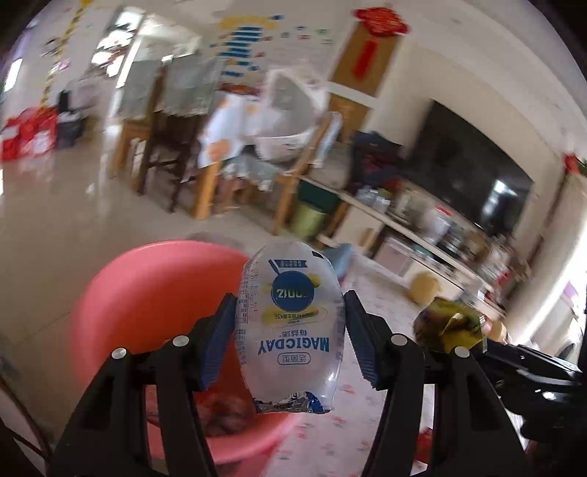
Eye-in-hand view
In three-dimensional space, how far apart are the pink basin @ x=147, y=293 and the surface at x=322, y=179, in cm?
150.2 cm
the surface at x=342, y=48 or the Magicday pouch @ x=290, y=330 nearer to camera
the Magicday pouch @ x=290, y=330
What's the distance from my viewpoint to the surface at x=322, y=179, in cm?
157.7 cm
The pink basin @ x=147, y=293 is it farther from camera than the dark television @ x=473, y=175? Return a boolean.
false
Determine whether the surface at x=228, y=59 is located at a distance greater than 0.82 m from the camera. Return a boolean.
true
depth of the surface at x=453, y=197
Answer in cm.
138.0 cm
